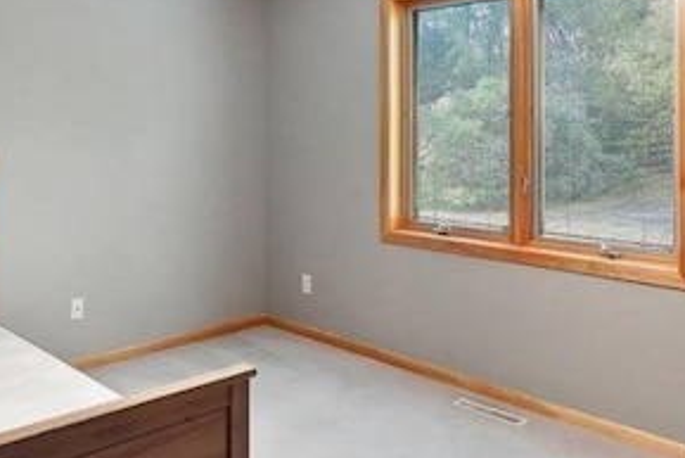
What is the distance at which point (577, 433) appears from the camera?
340 centimetres

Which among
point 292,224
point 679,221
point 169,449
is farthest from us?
point 292,224

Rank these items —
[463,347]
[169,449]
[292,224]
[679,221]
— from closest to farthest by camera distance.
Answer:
[169,449], [679,221], [463,347], [292,224]

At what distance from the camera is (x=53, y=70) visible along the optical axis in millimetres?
3530

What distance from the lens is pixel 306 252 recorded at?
15.0 feet

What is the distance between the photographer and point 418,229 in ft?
13.5

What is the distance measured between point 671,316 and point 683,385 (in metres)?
0.27

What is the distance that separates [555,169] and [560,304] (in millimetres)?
620

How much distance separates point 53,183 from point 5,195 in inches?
10.4

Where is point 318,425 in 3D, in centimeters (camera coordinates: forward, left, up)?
(331, 13, -85)

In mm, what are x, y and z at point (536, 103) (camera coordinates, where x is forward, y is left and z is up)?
(3539, -910, 617)

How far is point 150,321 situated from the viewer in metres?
4.17

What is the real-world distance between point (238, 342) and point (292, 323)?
413 mm

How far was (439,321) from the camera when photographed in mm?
3933

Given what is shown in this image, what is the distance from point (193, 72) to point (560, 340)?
2.46 metres

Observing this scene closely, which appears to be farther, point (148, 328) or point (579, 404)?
point (148, 328)

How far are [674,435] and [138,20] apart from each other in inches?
127

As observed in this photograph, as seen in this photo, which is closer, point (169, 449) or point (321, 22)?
point (169, 449)

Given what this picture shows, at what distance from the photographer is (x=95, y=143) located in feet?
12.4

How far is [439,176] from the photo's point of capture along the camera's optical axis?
4.04m

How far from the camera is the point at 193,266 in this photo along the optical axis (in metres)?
4.37

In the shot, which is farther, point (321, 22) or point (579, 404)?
point (321, 22)

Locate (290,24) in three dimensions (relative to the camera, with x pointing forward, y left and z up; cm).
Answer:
(446, 34, 131)
